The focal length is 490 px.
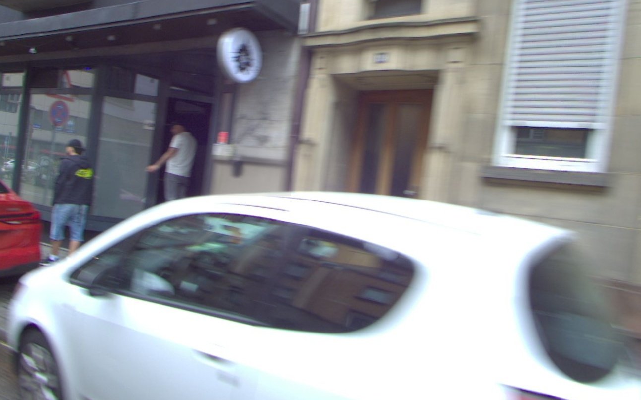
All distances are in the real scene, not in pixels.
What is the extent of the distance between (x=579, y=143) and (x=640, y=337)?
178 centimetres

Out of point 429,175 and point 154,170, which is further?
point 154,170

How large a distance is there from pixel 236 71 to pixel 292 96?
0.71 metres

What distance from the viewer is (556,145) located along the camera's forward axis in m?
4.75

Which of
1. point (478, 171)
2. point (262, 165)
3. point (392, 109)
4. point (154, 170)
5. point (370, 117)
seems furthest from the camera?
point (154, 170)

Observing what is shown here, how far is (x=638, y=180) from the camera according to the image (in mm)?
3986

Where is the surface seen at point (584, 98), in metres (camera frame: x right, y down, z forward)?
(2.35, -0.87, 4.37)

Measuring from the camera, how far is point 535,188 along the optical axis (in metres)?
4.39

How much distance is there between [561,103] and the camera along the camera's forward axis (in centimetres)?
448

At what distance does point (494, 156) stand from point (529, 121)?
1.49 ft

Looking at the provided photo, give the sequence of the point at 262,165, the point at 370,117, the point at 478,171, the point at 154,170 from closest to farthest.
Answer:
1. the point at 478,171
2. the point at 262,165
3. the point at 370,117
4. the point at 154,170

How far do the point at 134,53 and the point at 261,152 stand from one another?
3.16 meters

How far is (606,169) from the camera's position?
13.6ft

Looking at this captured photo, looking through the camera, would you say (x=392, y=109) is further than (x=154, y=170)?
No

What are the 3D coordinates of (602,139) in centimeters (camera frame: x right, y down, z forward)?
(248, -51, 432)

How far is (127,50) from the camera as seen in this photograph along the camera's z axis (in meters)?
7.45

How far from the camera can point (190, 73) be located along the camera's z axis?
7958 mm

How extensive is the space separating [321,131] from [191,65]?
325 centimetres

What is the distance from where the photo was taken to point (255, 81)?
6.00 m

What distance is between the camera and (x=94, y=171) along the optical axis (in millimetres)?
7207

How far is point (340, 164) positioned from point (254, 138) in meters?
1.09

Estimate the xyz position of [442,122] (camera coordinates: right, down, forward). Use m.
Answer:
(1.17, -0.72, 4.73)

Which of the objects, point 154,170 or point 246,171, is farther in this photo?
point 154,170
